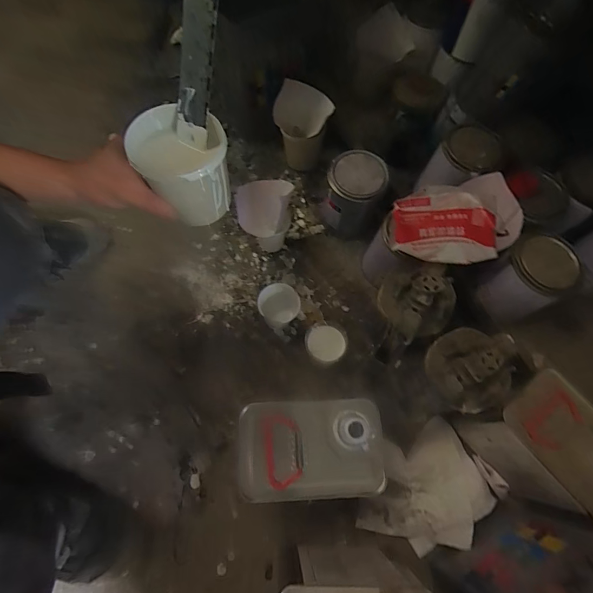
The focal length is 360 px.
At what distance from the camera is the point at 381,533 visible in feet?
1.752

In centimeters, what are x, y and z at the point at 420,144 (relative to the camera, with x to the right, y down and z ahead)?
(25.2, -30.9, 72.0)

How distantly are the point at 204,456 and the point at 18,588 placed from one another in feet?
1.184

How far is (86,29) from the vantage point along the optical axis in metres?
0.818

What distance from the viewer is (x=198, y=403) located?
0.596m

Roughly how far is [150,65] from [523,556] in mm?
1014

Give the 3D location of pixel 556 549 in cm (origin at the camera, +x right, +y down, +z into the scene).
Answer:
(29.7, 28.9, 40.6)

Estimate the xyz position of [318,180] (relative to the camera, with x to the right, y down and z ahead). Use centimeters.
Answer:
(4.6, -24.3, 74.5)

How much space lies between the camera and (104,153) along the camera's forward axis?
0.352 m

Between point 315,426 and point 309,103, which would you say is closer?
point 315,426

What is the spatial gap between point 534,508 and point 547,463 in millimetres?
99

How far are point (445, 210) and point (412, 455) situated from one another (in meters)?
0.375

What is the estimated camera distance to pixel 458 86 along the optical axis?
0.628 m

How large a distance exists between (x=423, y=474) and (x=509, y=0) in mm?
727

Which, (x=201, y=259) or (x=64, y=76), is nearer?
(x=201, y=259)

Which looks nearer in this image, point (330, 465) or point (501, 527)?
point (330, 465)

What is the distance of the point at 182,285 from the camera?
0.672 m

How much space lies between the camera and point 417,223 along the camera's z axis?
51.3cm

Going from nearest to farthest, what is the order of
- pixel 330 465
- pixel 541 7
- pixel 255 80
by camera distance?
pixel 330 465
pixel 541 7
pixel 255 80

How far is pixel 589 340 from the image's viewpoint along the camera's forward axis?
622 mm

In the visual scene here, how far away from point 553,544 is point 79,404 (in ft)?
2.282

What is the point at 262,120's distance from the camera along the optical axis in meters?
0.762

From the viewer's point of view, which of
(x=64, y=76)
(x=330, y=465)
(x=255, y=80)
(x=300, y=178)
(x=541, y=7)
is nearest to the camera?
(x=330, y=465)
